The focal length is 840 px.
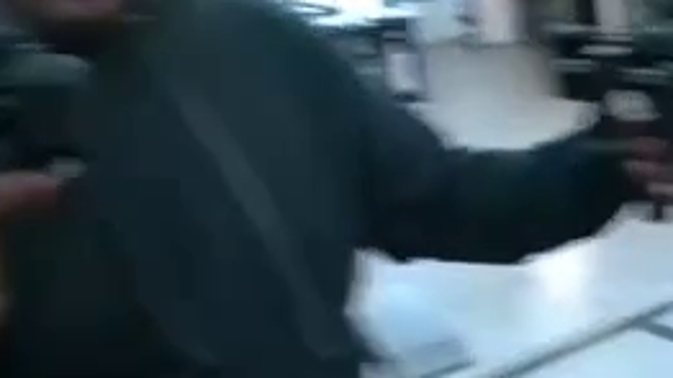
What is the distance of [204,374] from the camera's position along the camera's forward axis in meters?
0.540

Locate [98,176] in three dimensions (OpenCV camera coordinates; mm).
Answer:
(-143, -6, 528)

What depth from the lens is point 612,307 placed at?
2.829m

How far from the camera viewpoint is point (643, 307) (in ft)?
9.116

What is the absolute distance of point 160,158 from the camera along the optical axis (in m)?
0.543

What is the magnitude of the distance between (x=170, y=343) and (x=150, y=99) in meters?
0.156

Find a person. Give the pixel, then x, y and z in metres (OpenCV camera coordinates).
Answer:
(142, 217), at (-0.119, 0.019, 0.532)

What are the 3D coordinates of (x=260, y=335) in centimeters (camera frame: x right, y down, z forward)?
(-4.9, 9.9, 55.8)

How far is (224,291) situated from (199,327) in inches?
1.12

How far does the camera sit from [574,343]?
259.8 cm

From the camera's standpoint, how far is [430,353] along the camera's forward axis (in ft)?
9.029

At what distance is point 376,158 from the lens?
65.3 centimetres

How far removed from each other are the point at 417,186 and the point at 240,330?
19.7 centimetres

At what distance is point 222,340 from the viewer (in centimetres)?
54.6
